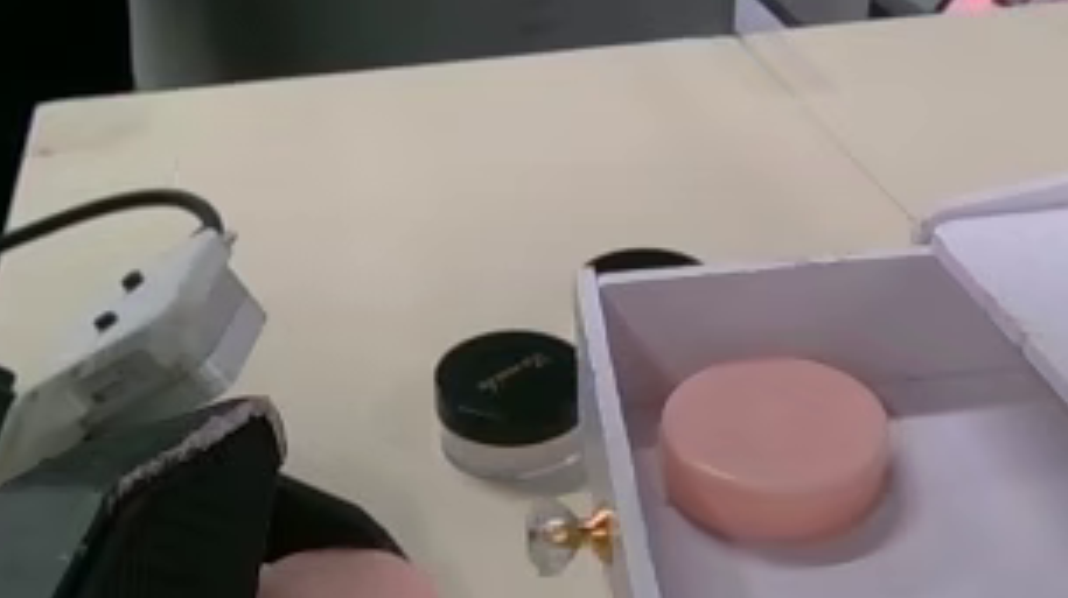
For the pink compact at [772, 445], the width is five centimetres.
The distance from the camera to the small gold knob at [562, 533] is twenty-eight centimetres.
